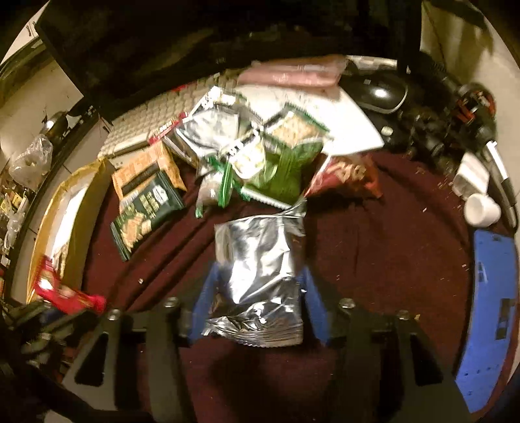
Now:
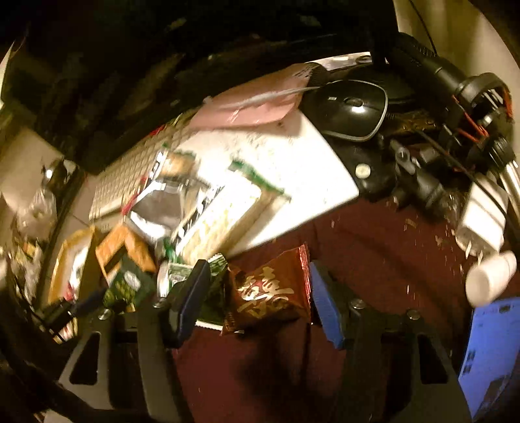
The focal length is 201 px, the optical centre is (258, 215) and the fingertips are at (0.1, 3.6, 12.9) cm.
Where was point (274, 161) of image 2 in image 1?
[319, 113]
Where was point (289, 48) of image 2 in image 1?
[325, 42]
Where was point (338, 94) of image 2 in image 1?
[372, 79]
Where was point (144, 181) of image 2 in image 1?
[183, 115]
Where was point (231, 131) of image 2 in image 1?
[280, 88]
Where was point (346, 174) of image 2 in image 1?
[375, 131]
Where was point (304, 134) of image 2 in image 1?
[343, 101]
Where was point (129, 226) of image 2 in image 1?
[167, 146]
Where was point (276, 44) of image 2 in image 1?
[313, 36]
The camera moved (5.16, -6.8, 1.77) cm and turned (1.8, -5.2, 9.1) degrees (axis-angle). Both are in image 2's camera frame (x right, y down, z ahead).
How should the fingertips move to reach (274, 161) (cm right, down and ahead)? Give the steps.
Match in image 1: (319, 113)
Lens distortion: too large to triangulate
Depth ≈ 17.1 cm
Right of the camera ≈ 1.5 cm
Down from the camera ≈ -4.7 cm
Offset = (right, down, depth) − fingertips = (1.5, -4.7, 17.1) − (0.1, 3.6, 12.9) = (1.4, -8.3, 4.2) cm
If I closed now, would that point be between the fingertips? no
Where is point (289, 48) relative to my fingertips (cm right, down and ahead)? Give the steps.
Match in image 1: (325, 42)
Lens distortion: too large to triangulate
Depth ≈ 19.0 cm
Right of the camera ≈ 4.0 cm
Down from the camera ≈ -21.5 cm
Offset = (right, down, depth) − fingertips = (4.0, -21.5, 19.0) − (0.1, 3.6, 12.9) = (3.9, -25.1, 6.1) cm
If I closed now, would that point be between the fingertips? no
